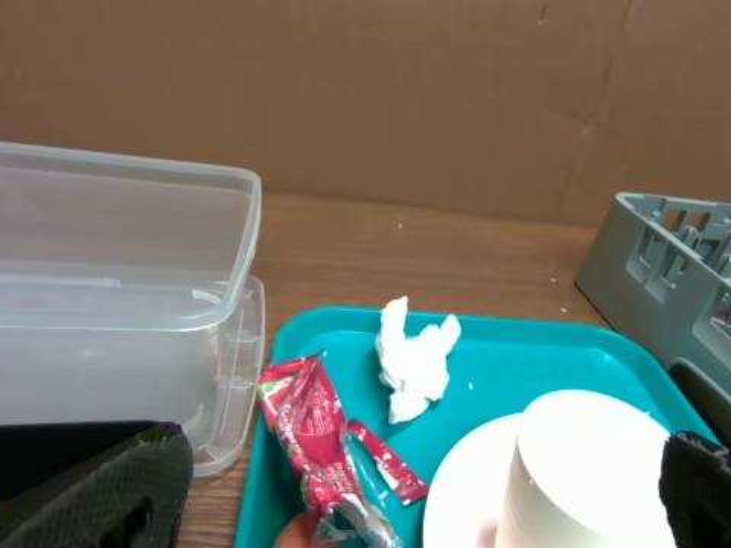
Q1. Are my fingertips within 150 millimeters of the red wrapper at pixel (299, 398)?
A1. no

